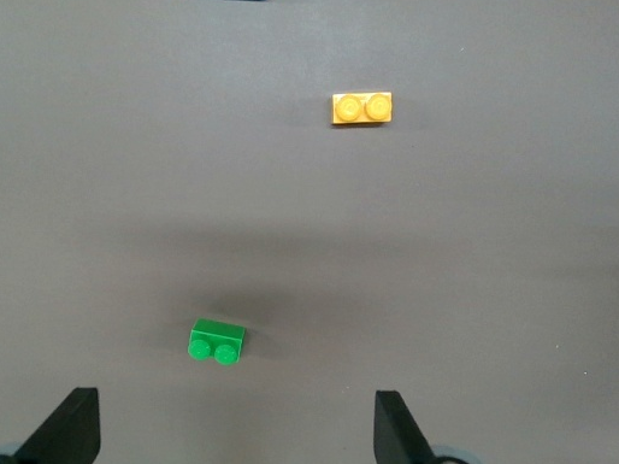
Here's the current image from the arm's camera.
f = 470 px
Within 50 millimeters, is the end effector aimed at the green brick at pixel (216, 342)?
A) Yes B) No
B
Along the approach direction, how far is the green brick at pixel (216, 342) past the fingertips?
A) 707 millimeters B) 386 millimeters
B
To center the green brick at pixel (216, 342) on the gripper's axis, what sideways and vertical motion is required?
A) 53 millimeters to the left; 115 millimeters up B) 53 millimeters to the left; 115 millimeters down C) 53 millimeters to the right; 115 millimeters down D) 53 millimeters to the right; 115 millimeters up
B
